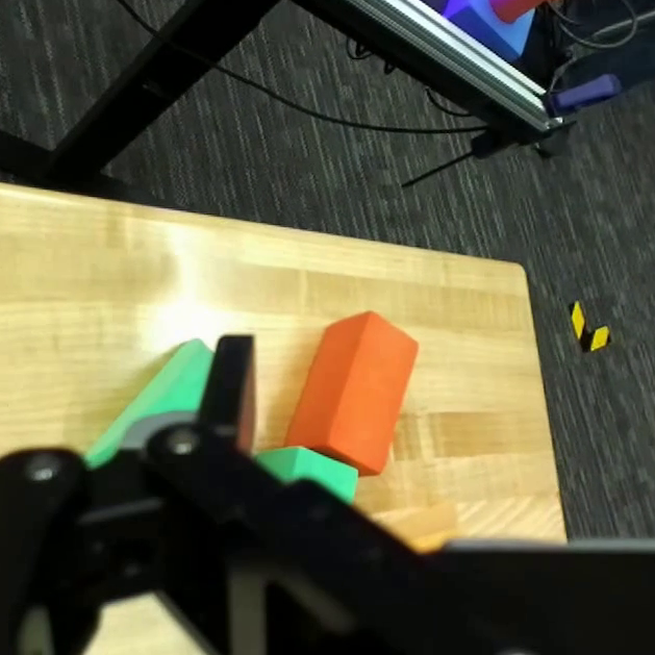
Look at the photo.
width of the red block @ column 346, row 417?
4.9 cm

